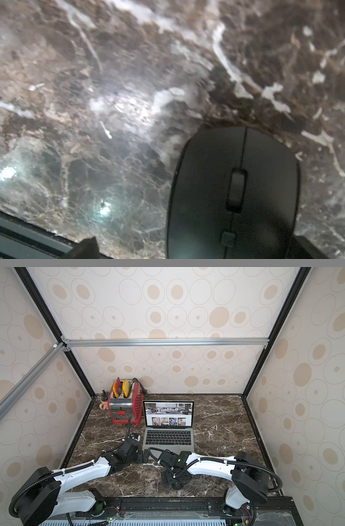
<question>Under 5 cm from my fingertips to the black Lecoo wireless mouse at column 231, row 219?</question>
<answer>yep</answer>
